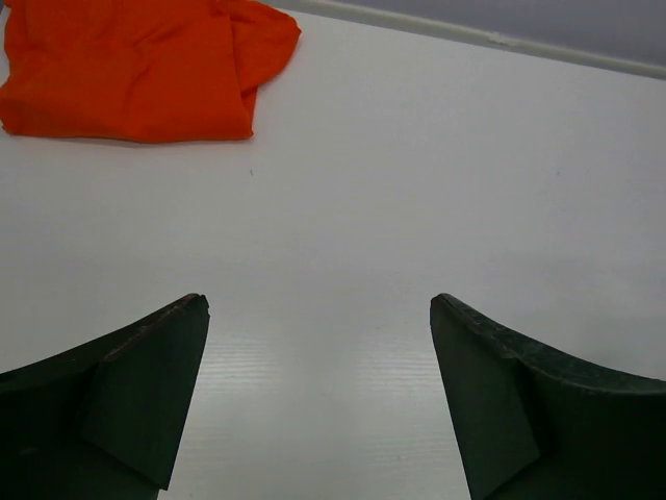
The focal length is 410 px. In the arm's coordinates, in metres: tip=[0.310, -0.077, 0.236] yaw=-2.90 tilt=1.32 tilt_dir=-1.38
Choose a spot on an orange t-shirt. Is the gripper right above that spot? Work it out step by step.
Orange t-shirt: pixel (135, 70)
Spot straight below the gripper: (282, 380)
Gap right in the image ≈ -0.161 m
Gap up in the image ≈ 0.286 m
Image right, in the arm's axes = (cos(yaw), sin(yaw)) = (cos(-2.90), sin(-2.90)) = (-0.971, -0.239)
Image up, in the arm's axes = (-sin(yaw), cos(yaw)) = (0.239, -0.971)
Move = gap right · image right + gap up · image up = -0.161 · (-0.971, -0.239) + 0.286 · (0.239, -0.971) = (0.225, -0.239) m
Target = tip + move = (0.310, -0.077) + (0.225, -0.239) = (0.535, -0.316) m
Distance to move = √(0.225² + (-0.239)²) = 0.328 m
Lined up (within 0.02 m)? 0.328 ≥ 0.02, so no
